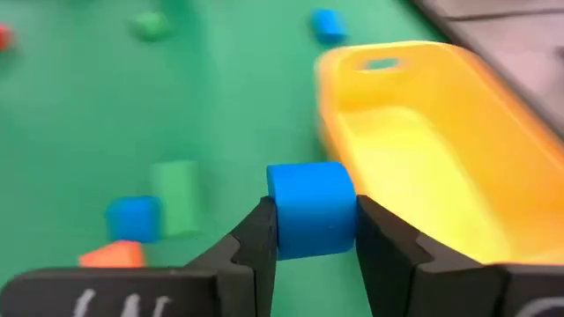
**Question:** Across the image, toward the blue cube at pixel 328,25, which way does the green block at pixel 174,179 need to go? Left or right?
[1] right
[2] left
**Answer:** 1

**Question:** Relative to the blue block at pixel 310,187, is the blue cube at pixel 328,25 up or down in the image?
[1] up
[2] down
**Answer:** 1

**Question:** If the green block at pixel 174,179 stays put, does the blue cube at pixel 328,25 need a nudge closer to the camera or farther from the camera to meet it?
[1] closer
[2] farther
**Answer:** 1

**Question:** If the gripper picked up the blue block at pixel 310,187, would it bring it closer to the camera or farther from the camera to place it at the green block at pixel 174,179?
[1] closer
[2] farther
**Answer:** 2

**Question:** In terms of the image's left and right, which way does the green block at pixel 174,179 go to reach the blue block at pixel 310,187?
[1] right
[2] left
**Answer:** 1

